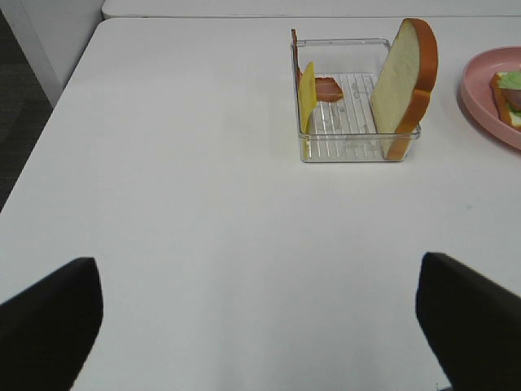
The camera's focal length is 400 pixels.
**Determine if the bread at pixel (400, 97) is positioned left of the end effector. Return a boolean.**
false

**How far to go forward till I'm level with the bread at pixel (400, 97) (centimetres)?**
33.6

